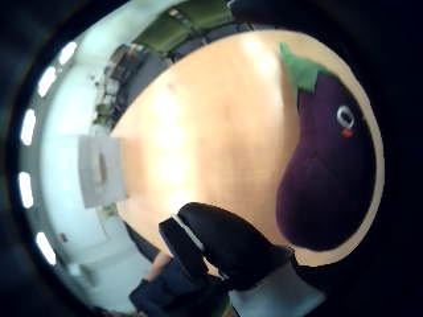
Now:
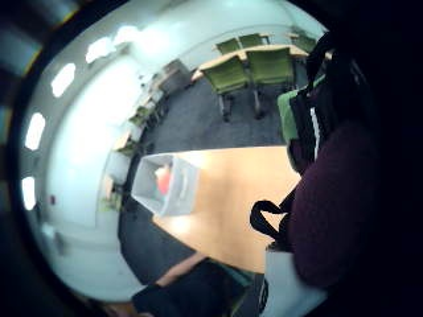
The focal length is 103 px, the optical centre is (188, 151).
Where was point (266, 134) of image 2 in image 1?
hidden
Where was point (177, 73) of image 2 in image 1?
[125, 56]
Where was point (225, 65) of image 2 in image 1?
[156, 26]
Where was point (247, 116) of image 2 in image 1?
hidden
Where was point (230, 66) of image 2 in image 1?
[163, 25]
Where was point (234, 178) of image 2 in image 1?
[145, 143]
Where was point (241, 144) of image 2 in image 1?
hidden
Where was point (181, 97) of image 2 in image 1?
[136, 78]
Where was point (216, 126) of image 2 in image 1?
hidden
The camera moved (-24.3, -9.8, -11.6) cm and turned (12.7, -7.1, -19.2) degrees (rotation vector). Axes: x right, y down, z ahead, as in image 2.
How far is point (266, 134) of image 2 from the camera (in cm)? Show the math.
In image 1: hidden, so can't triangulate
Depth by eye ≈ 99.2 cm
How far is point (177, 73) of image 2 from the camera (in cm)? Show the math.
In image 1: (125, 56)
Lens distortion: too large to triangulate
Depth by eye ≈ 256.3 cm
